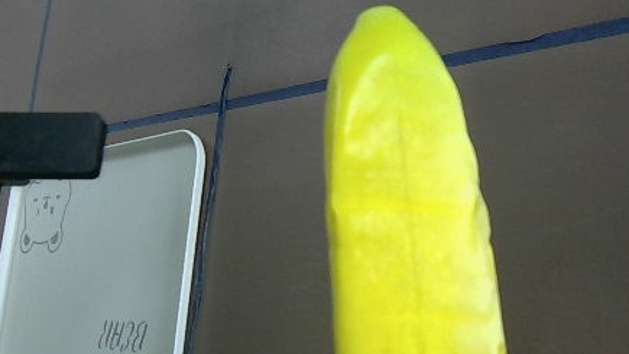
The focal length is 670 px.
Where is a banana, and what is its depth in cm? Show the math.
Location: (418, 327)
Edges: (334, 298), (497, 285)
Apparent size = sqrt((497 - 334)^2 + (298 - 285)^2) = 164 px
True size ≈ 3.4 cm
Distance from the camera = focal length * true size / apparent size = 670 * 3.4 / 164 = 13.9 cm
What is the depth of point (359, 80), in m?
0.151
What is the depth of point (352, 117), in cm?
14.8
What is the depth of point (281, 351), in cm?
51.8
